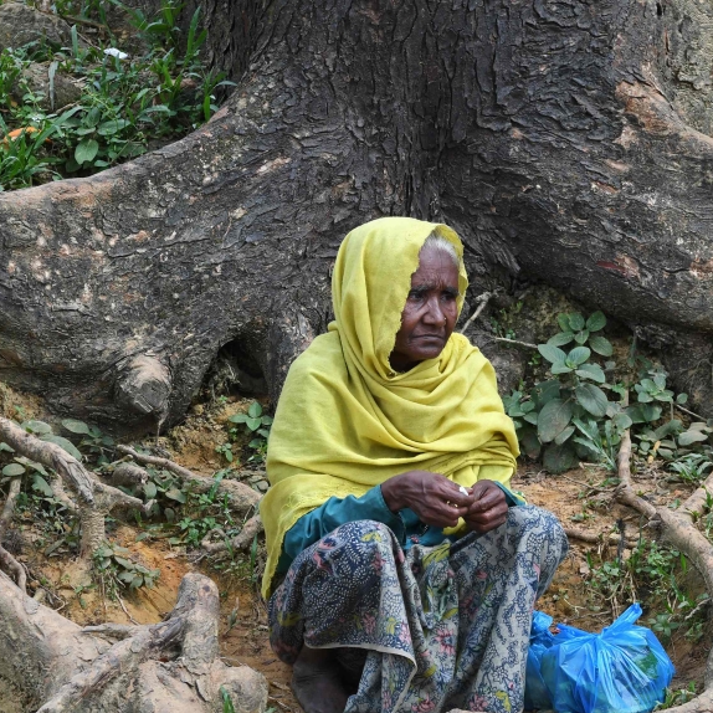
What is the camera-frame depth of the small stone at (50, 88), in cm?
589.8
